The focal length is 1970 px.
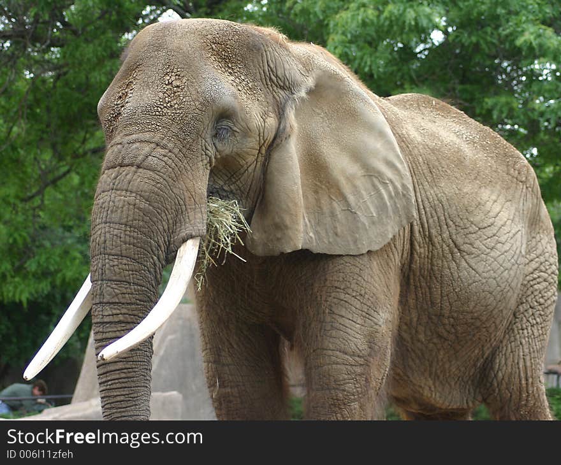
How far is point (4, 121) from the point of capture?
2005 centimetres

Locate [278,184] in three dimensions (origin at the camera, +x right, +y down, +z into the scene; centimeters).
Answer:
(-1, -20, 830)

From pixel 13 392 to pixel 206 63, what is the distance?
16.7 meters

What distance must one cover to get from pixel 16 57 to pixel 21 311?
44.6 feet

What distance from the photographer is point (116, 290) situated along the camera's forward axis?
7.37m

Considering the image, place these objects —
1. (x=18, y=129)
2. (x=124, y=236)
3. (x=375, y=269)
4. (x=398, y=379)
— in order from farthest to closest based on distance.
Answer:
(x=18, y=129)
(x=398, y=379)
(x=375, y=269)
(x=124, y=236)

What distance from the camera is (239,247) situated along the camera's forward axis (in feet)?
29.1

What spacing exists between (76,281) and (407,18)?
691 cm

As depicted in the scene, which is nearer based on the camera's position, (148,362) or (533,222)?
(148,362)

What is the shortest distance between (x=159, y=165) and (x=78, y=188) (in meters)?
13.5

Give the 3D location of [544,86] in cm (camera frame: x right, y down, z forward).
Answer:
(207, -114, 1537)

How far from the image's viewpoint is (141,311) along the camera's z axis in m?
7.46

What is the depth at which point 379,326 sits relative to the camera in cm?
883

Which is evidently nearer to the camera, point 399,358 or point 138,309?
point 138,309

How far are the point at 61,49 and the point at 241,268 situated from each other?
11072 mm

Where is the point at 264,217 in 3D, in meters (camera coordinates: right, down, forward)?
(-0.07, -0.06, 8.41)

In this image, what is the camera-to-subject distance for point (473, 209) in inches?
404

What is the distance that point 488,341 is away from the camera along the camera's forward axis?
10.6m

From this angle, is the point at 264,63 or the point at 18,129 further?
the point at 18,129

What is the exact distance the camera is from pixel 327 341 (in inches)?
340

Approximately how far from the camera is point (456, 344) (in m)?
10.4

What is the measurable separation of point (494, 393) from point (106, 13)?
30.5 feet

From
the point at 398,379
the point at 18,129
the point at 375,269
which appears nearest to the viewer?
the point at 375,269
